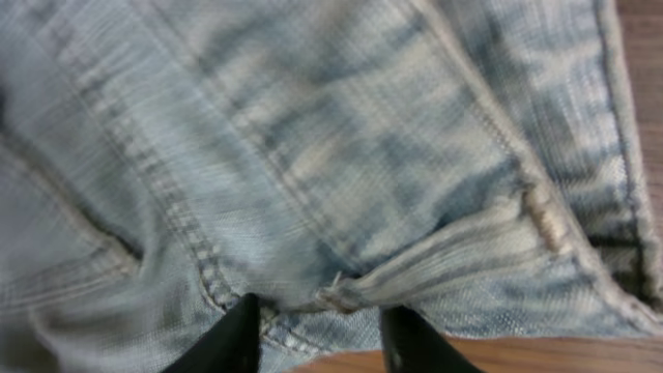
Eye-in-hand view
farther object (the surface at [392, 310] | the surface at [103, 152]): The surface at [103, 152].
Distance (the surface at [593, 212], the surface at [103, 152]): 16.9 cm.
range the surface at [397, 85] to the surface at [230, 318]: 7.4 cm.
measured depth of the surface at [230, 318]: 7.4 cm.
